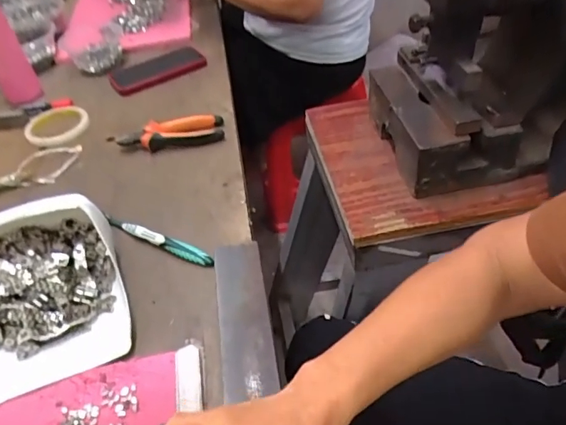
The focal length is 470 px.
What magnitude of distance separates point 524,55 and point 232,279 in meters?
0.438

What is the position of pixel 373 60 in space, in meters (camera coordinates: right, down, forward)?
(0.436, -0.732, 2.280)

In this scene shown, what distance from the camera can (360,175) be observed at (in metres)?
0.650

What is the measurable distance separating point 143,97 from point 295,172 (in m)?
0.749

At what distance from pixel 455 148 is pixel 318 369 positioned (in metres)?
0.334

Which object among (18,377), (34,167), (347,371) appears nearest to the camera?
(347,371)

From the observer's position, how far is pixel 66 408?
403mm

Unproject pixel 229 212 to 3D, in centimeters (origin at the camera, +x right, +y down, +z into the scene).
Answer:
(-6.5, 0.0, 57.2)

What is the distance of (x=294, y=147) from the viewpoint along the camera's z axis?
4.716ft

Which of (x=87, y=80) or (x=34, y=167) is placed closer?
(x=34, y=167)

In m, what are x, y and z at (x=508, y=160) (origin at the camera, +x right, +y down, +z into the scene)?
(0.283, -0.066, 0.591)

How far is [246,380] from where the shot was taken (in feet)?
1.347

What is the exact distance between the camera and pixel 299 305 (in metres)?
1.198

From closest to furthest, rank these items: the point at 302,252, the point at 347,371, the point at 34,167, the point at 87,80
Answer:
the point at 347,371 < the point at 34,167 < the point at 87,80 < the point at 302,252

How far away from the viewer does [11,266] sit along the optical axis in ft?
1.530

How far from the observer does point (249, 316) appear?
18.13 inches

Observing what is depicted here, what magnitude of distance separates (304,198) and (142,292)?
1.462 feet

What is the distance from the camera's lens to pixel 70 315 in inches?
18.11

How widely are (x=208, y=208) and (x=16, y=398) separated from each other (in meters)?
0.279

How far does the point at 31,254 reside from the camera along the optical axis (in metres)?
0.483

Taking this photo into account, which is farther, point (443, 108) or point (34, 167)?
point (34, 167)

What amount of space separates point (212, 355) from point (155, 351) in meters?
0.054
